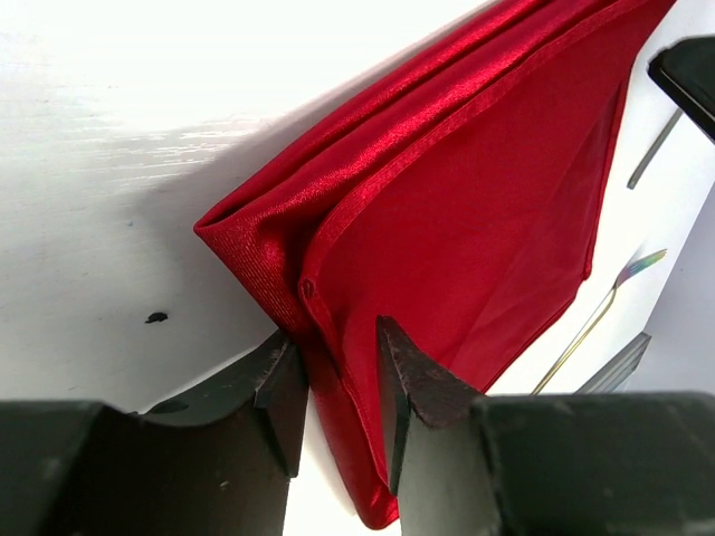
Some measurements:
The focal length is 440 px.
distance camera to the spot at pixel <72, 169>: 90 millimetres
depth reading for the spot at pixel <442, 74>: 134 millimetres
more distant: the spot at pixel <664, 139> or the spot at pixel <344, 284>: the spot at pixel <664, 139>
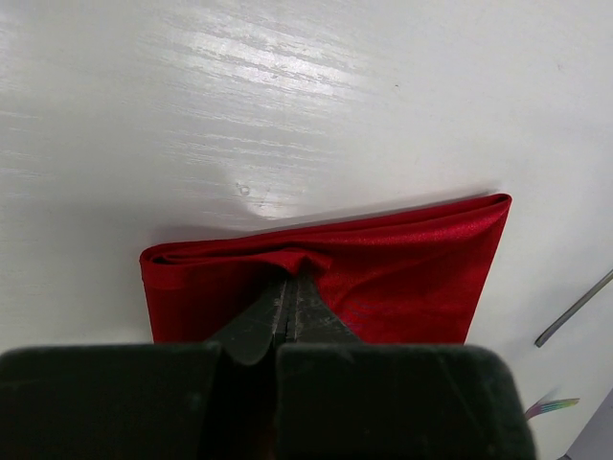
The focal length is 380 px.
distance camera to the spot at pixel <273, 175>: 132 millimetres
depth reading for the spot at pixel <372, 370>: 32 millimetres
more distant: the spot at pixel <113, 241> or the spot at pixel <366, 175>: the spot at pixel <366, 175>
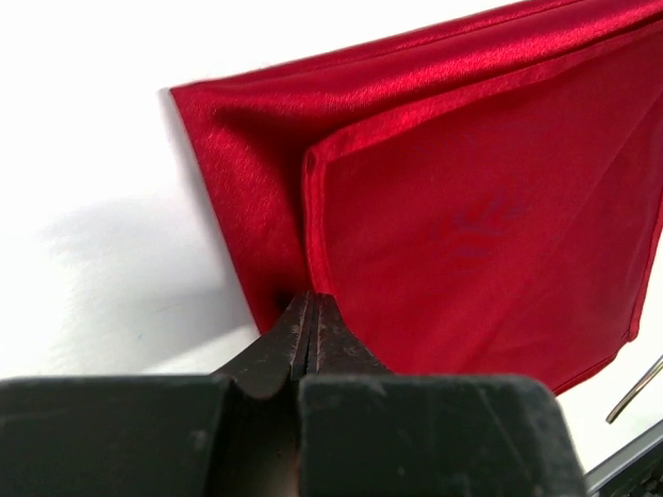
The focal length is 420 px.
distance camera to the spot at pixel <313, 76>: 117 millimetres
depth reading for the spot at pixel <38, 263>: 111 millimetres
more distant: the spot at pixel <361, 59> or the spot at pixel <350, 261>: the spot at pixel <350, 261>
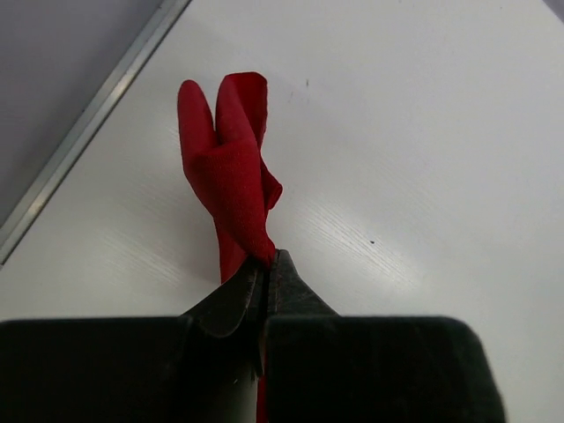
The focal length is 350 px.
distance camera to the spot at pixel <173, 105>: 359 millimetres
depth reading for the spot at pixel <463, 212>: 453 millimetres
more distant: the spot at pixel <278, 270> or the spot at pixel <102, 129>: the spot at pixel <102, 129>
